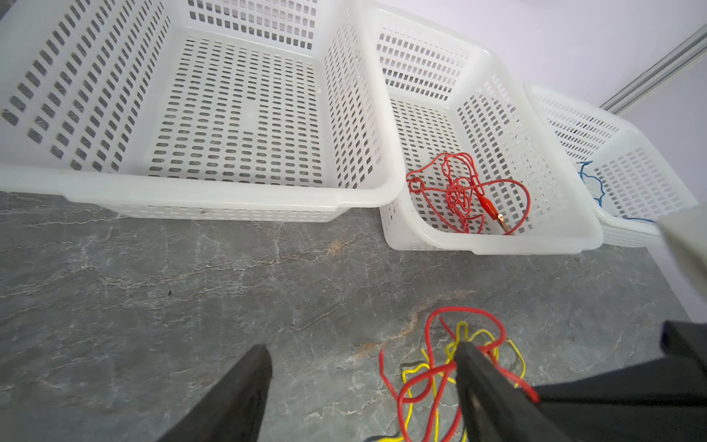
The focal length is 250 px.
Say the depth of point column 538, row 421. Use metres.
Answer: 0.061 m
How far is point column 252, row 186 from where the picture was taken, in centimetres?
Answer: 15.6 cm
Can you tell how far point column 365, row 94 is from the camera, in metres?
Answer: 0.255 m
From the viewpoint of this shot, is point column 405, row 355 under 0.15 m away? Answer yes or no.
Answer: No
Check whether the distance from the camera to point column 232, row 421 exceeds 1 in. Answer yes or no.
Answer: Yes
